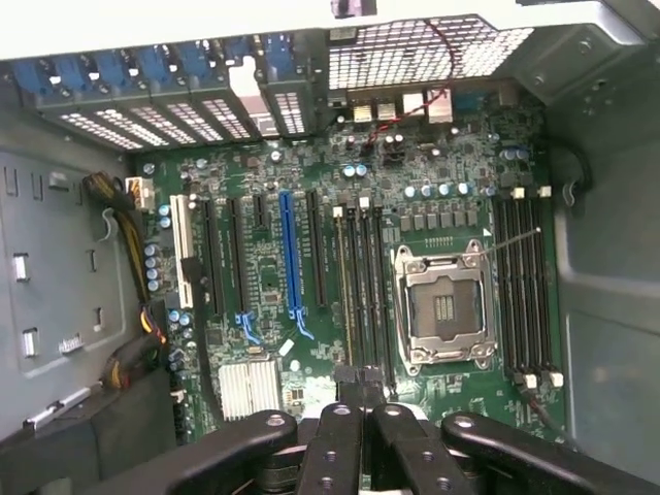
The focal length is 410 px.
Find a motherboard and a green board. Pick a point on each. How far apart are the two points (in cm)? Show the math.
Motherboard: pixel (395, 252), depth: about 31.9 cm
Green board: pixel (466, 154), depth: about 31.7 cm
Offset across the image: about 9.5 cm
Depth offset = 31.9 - 31.7 = 0.2 cm
Distance = sqrt(offset across the image^2 + depth offset^2) = sqrt(9.5^2 + 0.2^2) = 9.5 cm
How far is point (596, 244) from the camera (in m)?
0.277
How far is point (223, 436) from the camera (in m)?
0.092
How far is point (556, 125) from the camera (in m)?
0.304
